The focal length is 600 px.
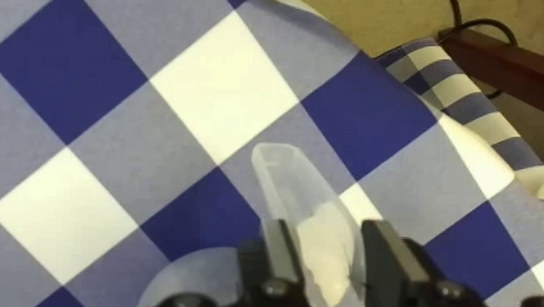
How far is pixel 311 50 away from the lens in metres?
0.24

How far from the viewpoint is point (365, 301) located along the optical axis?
6.46 inches

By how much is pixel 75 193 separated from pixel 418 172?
14.2 cm

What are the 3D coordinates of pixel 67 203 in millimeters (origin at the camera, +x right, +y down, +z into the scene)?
(-82, 20, 232)

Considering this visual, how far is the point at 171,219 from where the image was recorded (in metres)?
0.24

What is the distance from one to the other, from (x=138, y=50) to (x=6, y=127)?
58 millimetres

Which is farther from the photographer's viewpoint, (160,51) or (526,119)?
(526,119)

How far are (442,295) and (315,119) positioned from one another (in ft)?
0.42

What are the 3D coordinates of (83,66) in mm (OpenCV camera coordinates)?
(-70, -32, 222)

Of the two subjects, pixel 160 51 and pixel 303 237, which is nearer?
pixel 303 237

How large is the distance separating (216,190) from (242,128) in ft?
0.09

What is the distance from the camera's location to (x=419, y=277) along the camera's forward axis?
136 millimetres

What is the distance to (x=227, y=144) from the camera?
24.1 cm

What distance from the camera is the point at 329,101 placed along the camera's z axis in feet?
0.81

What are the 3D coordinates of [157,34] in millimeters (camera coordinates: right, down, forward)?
(-43, -45, 225)

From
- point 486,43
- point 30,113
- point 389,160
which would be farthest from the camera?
point 486,43

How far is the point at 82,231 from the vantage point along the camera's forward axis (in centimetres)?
23.6

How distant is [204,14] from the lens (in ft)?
0.75

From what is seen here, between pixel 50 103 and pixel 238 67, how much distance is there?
0.240 ft

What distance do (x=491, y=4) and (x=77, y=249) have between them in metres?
0.95

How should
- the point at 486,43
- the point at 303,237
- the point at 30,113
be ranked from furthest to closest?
the point at 486,43 → the point at 30,113 → the point at 303,237

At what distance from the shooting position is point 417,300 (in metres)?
0.13
